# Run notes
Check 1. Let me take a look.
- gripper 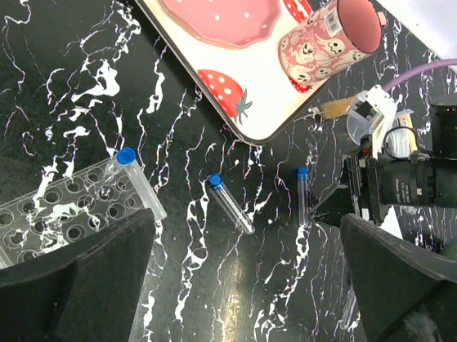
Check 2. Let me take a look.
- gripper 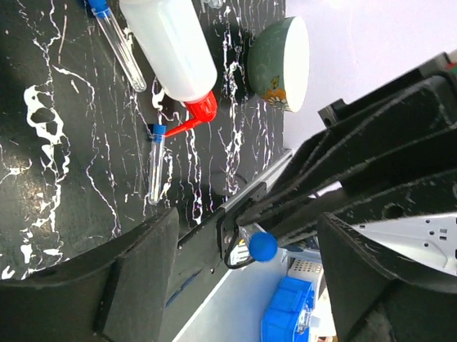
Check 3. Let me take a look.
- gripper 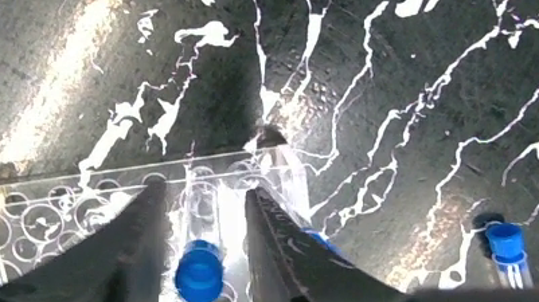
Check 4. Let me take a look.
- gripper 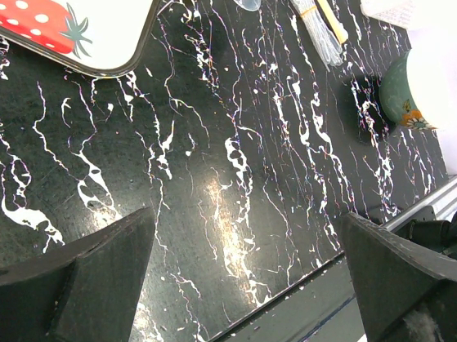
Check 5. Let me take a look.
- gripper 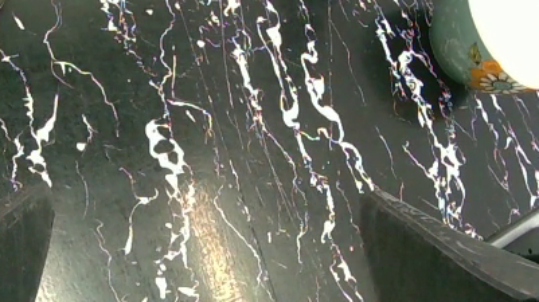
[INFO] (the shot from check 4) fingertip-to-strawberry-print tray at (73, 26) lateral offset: Left: 16.8 centimeters
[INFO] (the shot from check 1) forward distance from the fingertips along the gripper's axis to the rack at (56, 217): 7.6 centimeters
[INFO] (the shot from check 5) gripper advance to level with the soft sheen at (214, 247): 10.4 centimeters
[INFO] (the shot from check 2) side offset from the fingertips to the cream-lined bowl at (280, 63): Right: 4.1 centimeters
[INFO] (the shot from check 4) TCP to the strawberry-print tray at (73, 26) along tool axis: 21.5 centimeters
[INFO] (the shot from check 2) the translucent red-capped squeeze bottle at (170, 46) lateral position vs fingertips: Left: 7.3 centimeters
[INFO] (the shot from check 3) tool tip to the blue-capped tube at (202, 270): 2.8 centimeters
